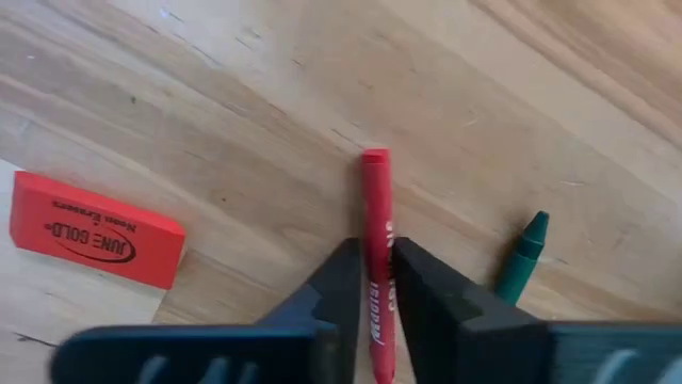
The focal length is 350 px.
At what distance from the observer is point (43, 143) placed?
92 mm

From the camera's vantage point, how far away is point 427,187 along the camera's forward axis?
10.0cm

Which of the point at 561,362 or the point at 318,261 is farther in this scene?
the point at 318,261

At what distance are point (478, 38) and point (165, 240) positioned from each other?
10.1 cm

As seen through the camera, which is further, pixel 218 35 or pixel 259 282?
pixel 259 282

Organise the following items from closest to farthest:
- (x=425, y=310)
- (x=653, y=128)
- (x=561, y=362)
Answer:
(x=561, y=362) → (x=425, y=310) → (x=653, y=128)

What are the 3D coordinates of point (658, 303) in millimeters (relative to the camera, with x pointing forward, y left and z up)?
(115, -104, -37)

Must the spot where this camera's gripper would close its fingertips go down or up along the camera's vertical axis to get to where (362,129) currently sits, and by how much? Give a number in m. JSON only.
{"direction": "up", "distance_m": 0.036}

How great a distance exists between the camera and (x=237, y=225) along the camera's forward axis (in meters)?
0.101

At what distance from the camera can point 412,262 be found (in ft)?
0.283

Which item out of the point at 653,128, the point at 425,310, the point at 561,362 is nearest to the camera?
the point at 561,362

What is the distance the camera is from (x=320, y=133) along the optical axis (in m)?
0.094

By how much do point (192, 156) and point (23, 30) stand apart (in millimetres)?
48

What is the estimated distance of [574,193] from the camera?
0.102 m

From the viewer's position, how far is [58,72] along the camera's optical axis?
0.284 ft

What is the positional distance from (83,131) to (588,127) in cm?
13.8

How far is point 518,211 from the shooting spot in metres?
0.103

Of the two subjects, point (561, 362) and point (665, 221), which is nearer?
point (561, 362)

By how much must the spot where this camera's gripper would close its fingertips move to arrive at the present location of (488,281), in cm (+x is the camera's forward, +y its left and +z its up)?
(0.1, -3.5, -0.9)

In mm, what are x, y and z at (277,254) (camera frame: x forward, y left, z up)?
(104, 21, -18)

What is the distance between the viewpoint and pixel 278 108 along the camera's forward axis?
3.61 inches

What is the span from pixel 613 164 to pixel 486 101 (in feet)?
0.144

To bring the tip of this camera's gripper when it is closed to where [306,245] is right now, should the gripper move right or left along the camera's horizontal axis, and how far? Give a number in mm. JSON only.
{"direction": "left", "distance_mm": 23}

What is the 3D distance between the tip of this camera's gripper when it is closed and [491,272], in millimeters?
36

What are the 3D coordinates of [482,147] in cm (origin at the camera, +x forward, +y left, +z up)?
(9.7, -3.8, 1.3)

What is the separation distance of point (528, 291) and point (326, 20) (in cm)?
10.2

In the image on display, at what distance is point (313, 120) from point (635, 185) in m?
0.097
